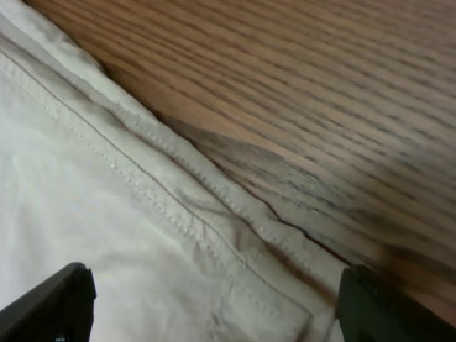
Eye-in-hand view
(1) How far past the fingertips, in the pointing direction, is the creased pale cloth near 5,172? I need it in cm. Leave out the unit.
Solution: 9.6
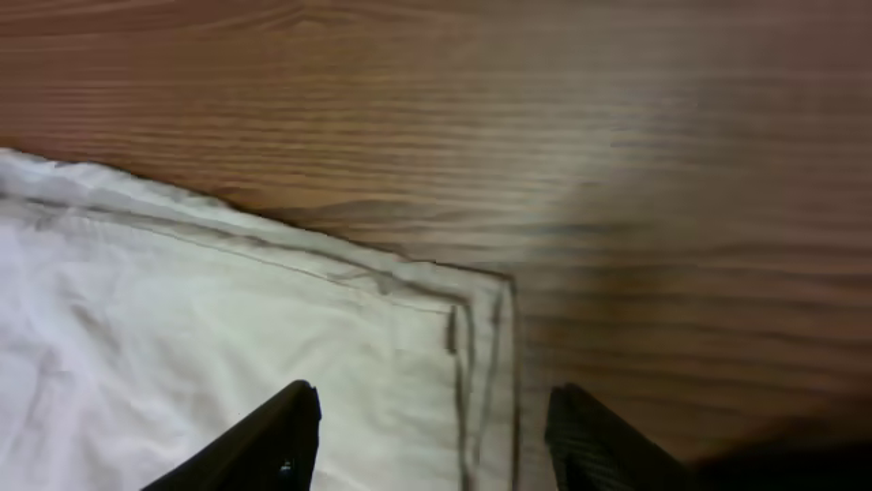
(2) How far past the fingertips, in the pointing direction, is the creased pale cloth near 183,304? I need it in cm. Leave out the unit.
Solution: 14.0
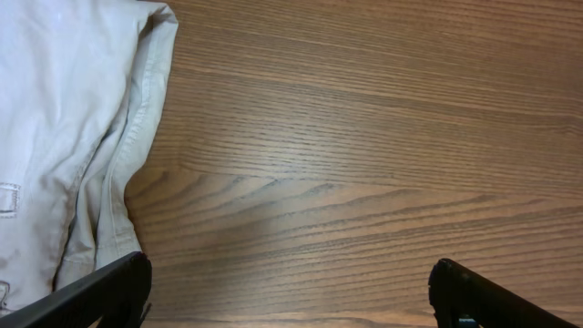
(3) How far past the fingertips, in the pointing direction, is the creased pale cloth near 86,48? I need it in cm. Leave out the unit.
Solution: 13.6
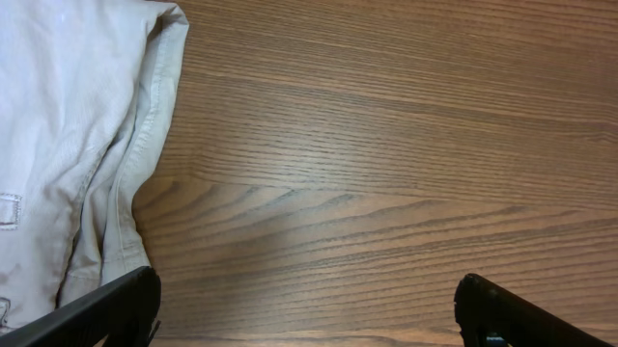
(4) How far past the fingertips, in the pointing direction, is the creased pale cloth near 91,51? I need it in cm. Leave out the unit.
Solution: 13.6
